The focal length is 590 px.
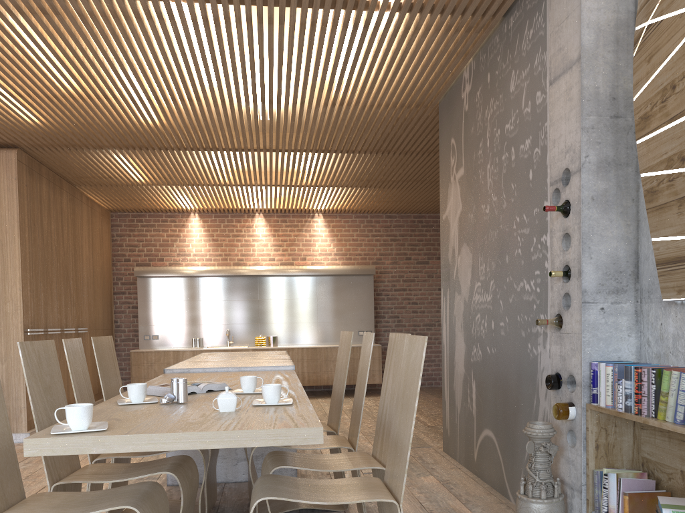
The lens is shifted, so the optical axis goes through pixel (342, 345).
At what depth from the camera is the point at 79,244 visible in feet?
27.6

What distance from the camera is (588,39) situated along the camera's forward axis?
3.00 m

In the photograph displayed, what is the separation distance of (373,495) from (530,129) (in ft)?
8.21

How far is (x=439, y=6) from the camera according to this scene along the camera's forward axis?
3746 mm

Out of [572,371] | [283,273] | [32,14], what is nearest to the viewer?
[572,371]

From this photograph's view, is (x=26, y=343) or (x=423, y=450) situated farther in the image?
(x=423, y=450)

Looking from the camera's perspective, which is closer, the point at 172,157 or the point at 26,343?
the point at 26,343

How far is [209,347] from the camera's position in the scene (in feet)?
33.0

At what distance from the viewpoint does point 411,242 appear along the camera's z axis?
10.9 metres

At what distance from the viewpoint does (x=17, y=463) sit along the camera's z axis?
2.49 metres

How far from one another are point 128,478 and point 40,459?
11.5 ft

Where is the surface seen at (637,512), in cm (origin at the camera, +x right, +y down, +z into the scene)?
(140, 80, 279)

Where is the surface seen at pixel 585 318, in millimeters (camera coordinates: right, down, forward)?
(1262, -138, 3045)

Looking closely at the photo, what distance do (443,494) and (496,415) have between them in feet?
2.24

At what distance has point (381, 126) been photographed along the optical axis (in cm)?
603

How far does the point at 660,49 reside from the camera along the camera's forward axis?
8.09 feet

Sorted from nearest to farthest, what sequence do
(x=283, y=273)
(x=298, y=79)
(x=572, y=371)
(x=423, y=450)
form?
(x=572, y=371) < (x=298, y=79) < (x=423, y=450) < (x=283, y=273)

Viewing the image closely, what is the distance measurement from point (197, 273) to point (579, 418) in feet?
25.9

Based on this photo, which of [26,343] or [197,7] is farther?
[197,7]

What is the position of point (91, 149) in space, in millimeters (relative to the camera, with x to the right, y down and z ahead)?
(-2833, -2207, 6615)

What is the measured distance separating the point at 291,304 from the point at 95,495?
7.96 m

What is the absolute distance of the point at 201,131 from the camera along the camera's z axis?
6092mm

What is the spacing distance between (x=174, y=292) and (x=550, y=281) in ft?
25.7
